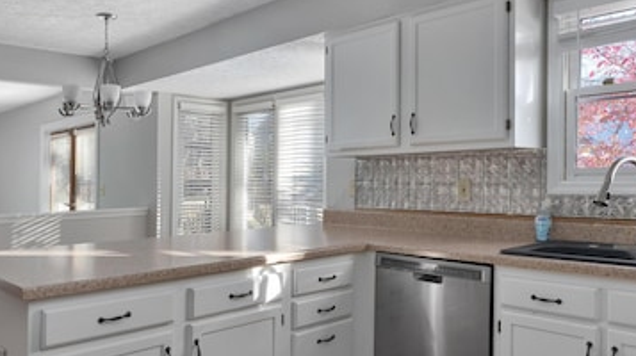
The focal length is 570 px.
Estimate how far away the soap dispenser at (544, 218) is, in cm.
274.4
